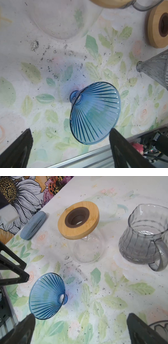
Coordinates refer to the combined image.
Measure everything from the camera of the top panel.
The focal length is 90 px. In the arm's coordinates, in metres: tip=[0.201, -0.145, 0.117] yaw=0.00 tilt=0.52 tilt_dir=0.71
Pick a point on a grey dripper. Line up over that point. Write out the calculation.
Grey dripper: at (164, 65)
Spot straight below the gripper: (48, 100)
Gap right in the image ≈ 0.234 m
Gap up in the image ≈ 0.067 m
Image right, in the arm's axes = (cos(yaw), sin(yaw)) = (cos(0.00), sin(0.00)) = (1.000, 0.000)
Image up, in the arm's axes = (-sin(yaw), cos(yaw)) = (0.000, 1.000)
Move = gap right × image right + gap up × image up = 0.234 × (1.000, 0.000) + 0.067 × (0.000, 1.000) = (0.234, 0.067) m
New position = tip + move = (0.201, -0.145) + (0.234, 0.067) = (0.435, -0.078) m
Length of the move = √(0.234² + 0.067²) = 0.243 m
Already lined up (within 0.02 m)? 0.243 ≥ 0.02, so no
